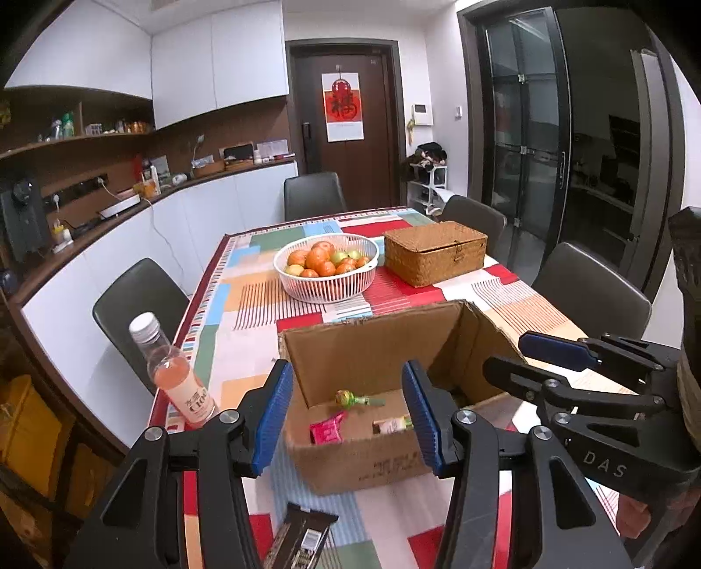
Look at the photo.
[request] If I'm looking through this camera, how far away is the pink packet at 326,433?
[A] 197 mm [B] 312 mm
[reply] [B]
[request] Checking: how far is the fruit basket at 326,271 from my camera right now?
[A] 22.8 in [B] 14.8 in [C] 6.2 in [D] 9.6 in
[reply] [A]
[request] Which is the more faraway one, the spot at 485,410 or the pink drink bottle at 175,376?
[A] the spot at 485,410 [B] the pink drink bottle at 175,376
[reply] [B]
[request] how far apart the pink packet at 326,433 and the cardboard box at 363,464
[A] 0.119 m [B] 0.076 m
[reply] [A]
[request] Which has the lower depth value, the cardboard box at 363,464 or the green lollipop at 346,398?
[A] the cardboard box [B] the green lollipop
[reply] [A]
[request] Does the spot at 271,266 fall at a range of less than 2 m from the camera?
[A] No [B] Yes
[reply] [B]
